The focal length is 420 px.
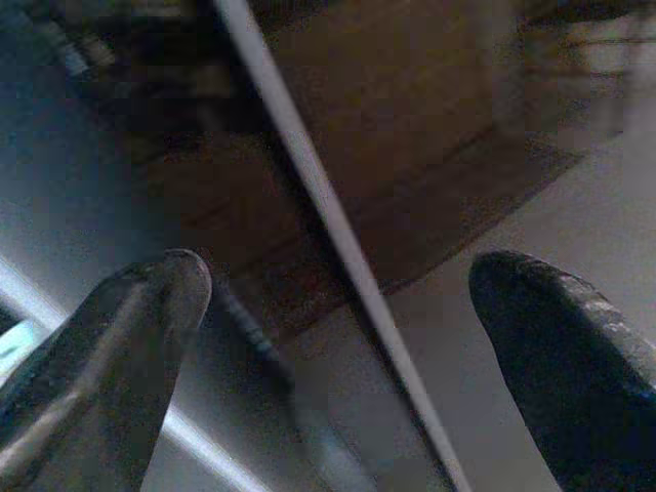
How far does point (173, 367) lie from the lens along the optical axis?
8.4 cm

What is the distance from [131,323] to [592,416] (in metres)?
0.072

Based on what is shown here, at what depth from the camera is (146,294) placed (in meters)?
0.072

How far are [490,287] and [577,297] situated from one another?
24mm

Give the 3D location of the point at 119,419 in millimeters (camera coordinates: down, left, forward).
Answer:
(27, 31, 63)

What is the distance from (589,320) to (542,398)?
0.019 metres

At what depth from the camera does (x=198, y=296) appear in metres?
0.096

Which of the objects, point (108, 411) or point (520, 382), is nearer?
point (108, 411)

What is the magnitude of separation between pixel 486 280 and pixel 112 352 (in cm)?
7.6

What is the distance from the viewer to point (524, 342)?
3.14 inches

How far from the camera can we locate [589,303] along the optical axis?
0.068 metres

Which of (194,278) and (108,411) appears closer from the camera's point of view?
(108,411)

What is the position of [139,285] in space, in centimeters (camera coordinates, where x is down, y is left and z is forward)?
(0.8, 3.3, 7.4)

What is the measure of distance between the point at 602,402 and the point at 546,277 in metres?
0.022

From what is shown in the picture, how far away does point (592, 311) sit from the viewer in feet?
0.216

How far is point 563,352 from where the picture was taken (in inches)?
2.69

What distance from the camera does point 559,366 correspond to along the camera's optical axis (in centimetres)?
6.9

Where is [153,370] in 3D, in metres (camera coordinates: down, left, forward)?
(0.022, 0.030, 0.071)

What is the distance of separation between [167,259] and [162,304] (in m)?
0.014

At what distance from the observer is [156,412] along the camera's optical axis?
0.256 ft
